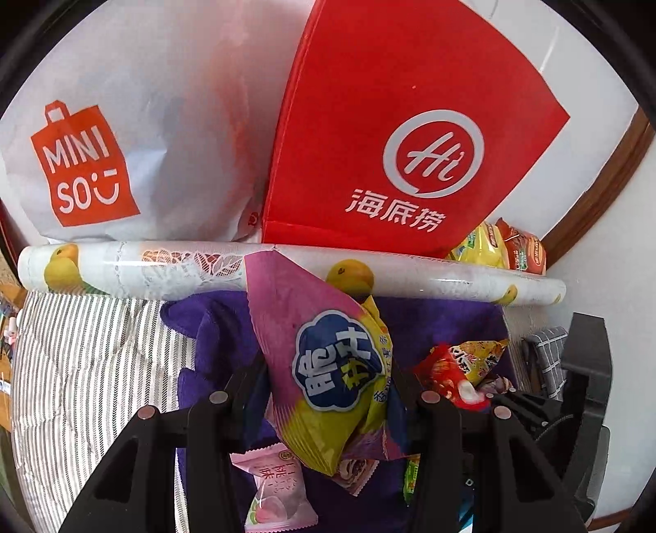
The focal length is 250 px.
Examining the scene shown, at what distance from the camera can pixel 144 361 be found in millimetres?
165

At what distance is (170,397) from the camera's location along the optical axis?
0.521ft

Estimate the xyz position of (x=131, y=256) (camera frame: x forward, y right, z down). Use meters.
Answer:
(0.144, -0.140, -0.021)

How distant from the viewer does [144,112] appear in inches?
3.20

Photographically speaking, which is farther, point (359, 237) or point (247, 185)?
point (359, 237)

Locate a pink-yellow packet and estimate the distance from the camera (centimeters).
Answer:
(324, 357), 8.5 centimeters

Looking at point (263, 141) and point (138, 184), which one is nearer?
point (138, 184)

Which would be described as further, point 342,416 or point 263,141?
point 263,141

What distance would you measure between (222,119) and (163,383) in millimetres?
202

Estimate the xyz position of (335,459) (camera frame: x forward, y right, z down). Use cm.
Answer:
(8.2, 0.5, 6.9)

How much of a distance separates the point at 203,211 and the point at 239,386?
0.473 feet

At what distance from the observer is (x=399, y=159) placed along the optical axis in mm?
161

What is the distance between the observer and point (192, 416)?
0.208ft

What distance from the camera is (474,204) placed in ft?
0.66

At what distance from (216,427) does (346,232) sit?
0.20 meters

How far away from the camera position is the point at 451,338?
25.9cm

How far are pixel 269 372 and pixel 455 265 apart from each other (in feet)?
0.72

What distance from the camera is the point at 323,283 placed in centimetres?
10.1
